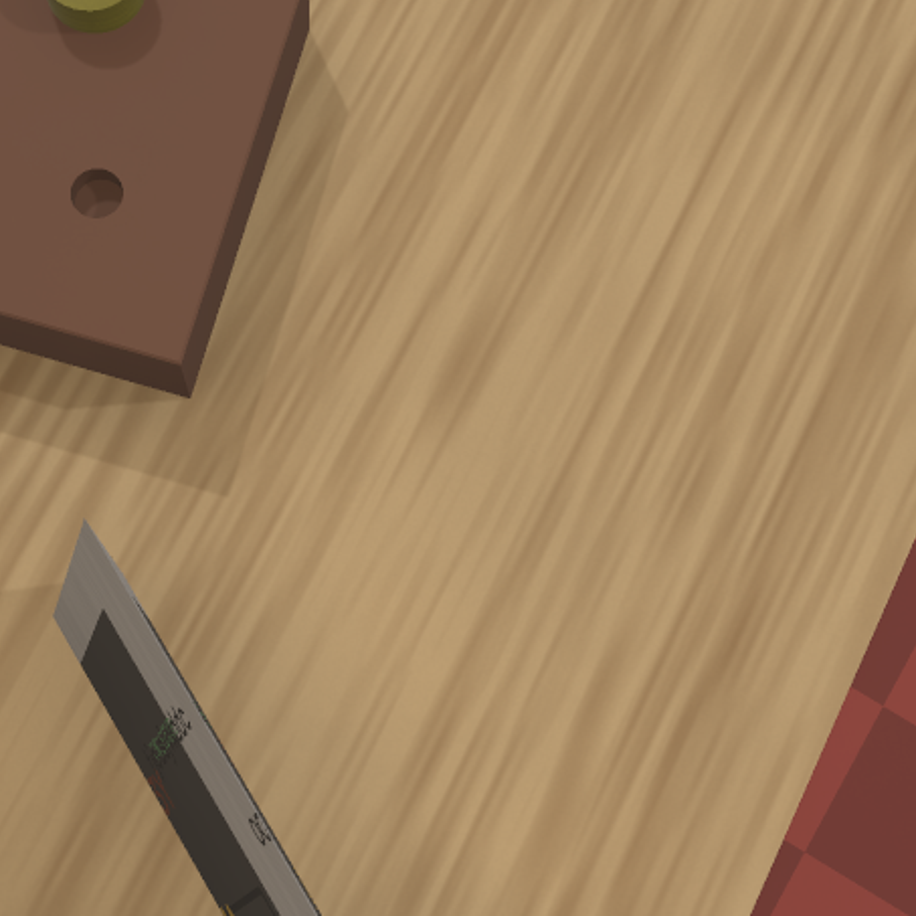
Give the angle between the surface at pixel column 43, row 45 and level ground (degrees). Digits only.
0

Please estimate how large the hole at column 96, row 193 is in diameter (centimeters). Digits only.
1.0

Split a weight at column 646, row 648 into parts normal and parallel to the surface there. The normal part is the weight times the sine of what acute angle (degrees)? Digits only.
90

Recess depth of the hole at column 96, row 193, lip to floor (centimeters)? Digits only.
0.5

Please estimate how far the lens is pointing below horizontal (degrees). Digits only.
76

